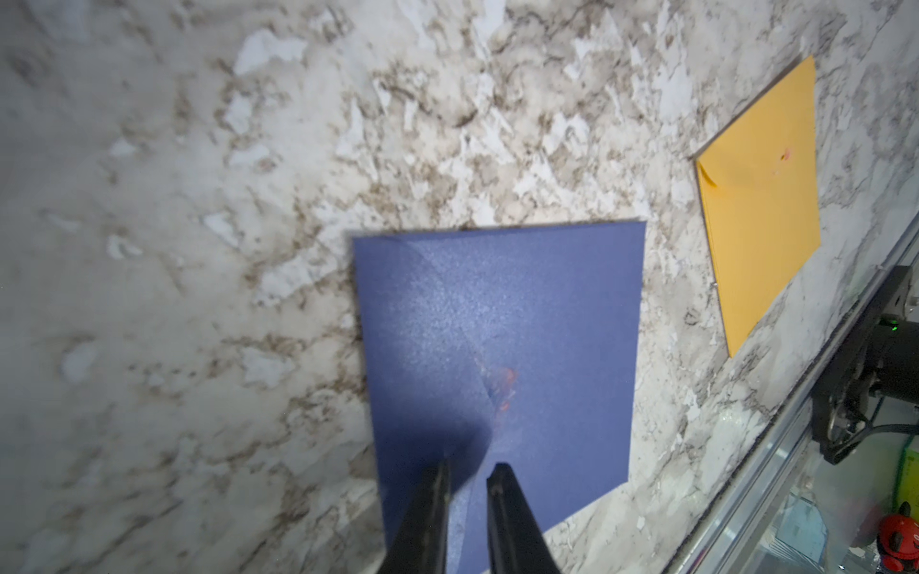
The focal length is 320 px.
How far in front of the end effector tip, along its axis, is the blue envelope at (522, 307) (mm)?
Answer: 24
Give the vertical distance between the gripper's pointing direction and the blue envelope at (522, 307) in the hand-mounted camera view. I need it in mm.
Answer: 39 up
hmm, the blue envelope at (522, 307)... left of my hand or right?
Answer: right
